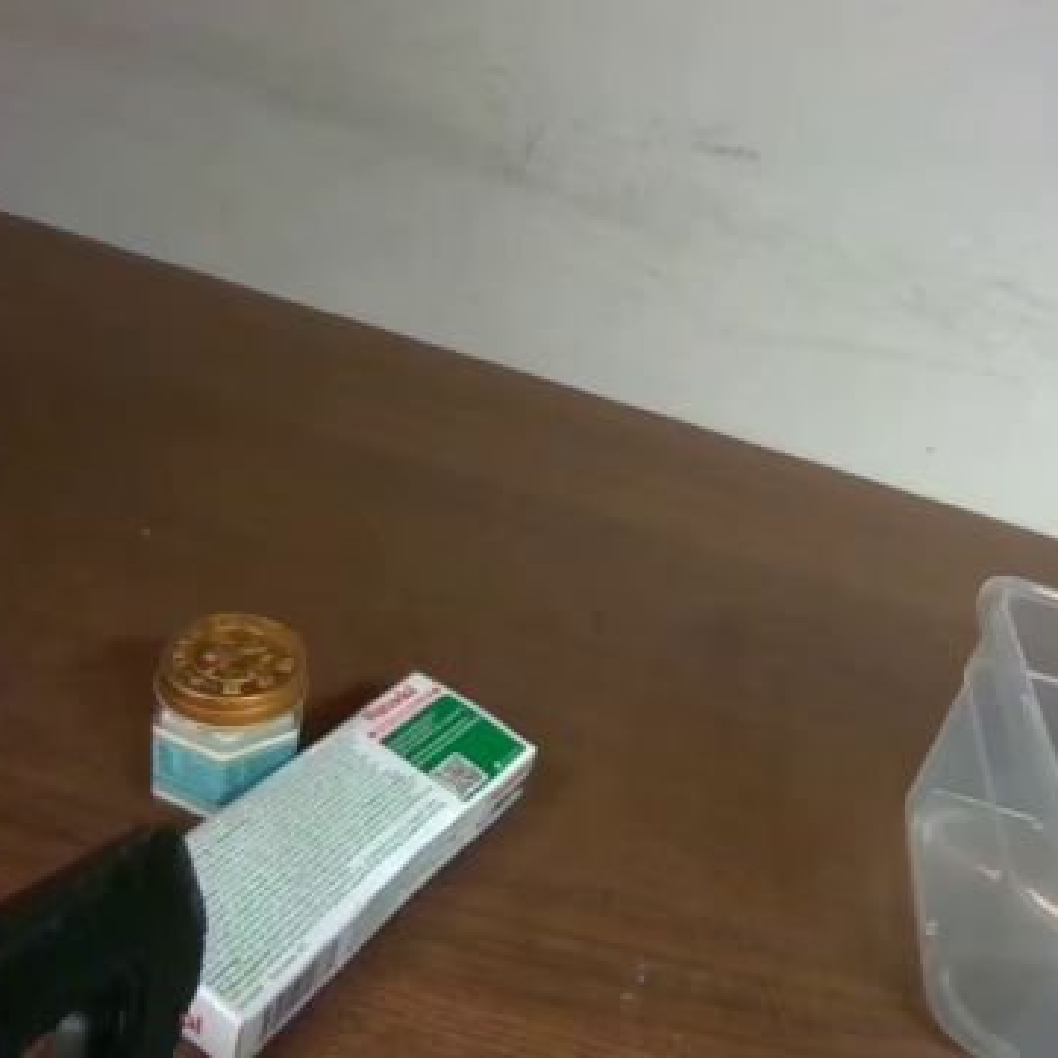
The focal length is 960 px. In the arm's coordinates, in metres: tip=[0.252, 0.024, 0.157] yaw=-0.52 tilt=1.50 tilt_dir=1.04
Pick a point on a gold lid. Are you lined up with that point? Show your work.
Gold lid: at (233, 665)
Where the gripper would land if lowered straight down: below the picture
Gap right in the picture ~ -0.093 m
Gap up in the picture ~ 0.144 m
Picture right, in the arm's axes = (cos(yaw), sin(yaw)) = (cos(-0.52), sin(-0.52)) = (0.868, -0.497)
Picture up, in the arm's axes = (-sin(yaw), cos(yaw)) = (0.497, 0.868)
Move = gap right * picture right + gap up * picture up = -0.093 * (0.868, -0.497) + 0.144 * (0.497, 0.868) = (-0.009, 0.171) m
Goal = tip + move = (0.252, 0.024) + (-0.009, 0.171) = (0.243, 0.195) m
Distance to move = sqrt((-0.009)**2 + 0.171**2) = 0.171 m
Lined up (within 0.02 m)? 0.171 >= 0.02, so no
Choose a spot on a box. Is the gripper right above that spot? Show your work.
Box: at (330, 841)
Where the gripper would land if lowered straight down: below the picture
Gap right in the picture ~ -0.053 m
Gap up in the picture ~ 0.110 m
Picture right, in the arm's axes = (cos(yaw), sin(yaw)) = (cos(-0.52), sin(-0.52)) = (0.868, -0.497)
Picture up, in the arm's axes = (-sin(yaw), cos(yaw)) = (0.497, 0.868)
Move = gap right * picture right + gap up * picture up = -0.053 * (0.868, -0.497) + 0.110 * (0.497, 0.868) = (0.009, 0.122) m
Goal = tip + move = (0.252, 0.024) + (0.009, 0.122) = (0.261, 0.146) m
Distance to move = sqrt(0.009**2 + 0.122**2) = 0.122 m
Lined up (within 0.02 m)? 0.122 >= 0.02, so no
